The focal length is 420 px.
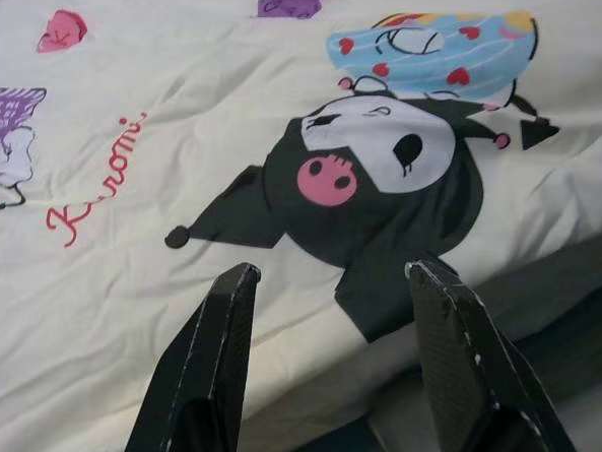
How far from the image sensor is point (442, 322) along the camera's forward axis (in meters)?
0.088

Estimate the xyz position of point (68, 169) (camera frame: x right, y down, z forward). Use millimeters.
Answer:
(-216, -53, 387)

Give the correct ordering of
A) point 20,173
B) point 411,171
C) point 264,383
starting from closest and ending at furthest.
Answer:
point 264,383 < point 411,171 < point 20,173

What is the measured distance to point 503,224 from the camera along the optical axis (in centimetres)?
26.2

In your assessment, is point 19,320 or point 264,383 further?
point 19,320

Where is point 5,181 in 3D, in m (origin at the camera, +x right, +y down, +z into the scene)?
(-0.287, -0.043, 0.406)

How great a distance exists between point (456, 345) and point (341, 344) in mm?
172

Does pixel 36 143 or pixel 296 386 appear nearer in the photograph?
pixel 296 386

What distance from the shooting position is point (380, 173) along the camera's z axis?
0.284 m

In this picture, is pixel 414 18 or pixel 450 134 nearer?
pixel 450 134

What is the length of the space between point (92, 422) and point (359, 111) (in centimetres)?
27.8

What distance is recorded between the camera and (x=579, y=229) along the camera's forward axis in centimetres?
25.9

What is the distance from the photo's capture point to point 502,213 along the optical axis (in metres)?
0.265

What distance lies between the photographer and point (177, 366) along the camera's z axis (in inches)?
2.85

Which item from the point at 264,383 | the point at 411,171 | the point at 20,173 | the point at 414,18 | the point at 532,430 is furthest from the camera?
the point at 20,173

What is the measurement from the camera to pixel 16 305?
1.034 feet

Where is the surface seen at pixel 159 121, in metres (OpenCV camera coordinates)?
(-0.130, -0.097, 0.387)

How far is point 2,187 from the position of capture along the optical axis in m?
0.403

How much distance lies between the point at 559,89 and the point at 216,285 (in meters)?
0.305

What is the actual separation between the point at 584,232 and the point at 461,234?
0.254ft

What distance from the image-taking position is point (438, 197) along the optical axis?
0.271 m

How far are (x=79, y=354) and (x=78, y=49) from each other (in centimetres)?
38.3

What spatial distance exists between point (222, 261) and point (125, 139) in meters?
0.183
